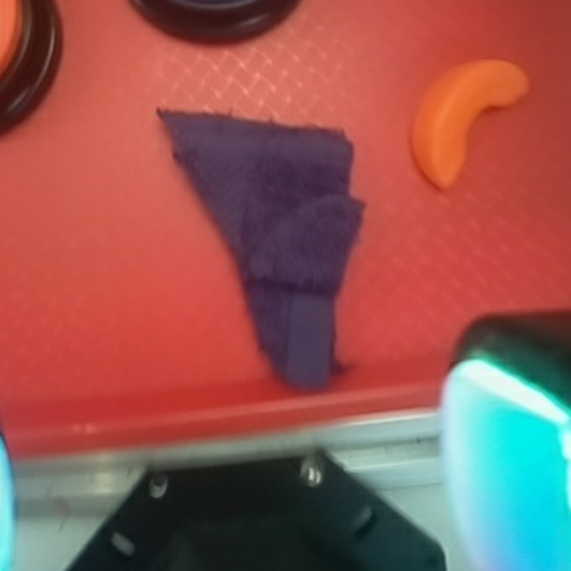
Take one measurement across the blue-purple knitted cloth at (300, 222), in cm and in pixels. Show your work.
Actual size ≈ 5.5 cm
Endpoints: (232, 254), (355, 197)
Size in pixels = sqrt((355 - 232)^2 + (254 - 197)^2) = 136 px
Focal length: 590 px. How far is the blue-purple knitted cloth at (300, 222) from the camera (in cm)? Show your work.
Depth = focal length * actual size / size in pixels = 590 * 5.5 / 136 = 23.9 cm
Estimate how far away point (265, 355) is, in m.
0.250
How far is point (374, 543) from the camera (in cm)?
22.3
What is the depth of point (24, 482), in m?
0.255
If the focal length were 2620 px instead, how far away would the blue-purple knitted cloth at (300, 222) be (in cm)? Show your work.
Depth = focal length * actual size / size in pixels = 2620 * 5.5 / 136 = 106.0 cm
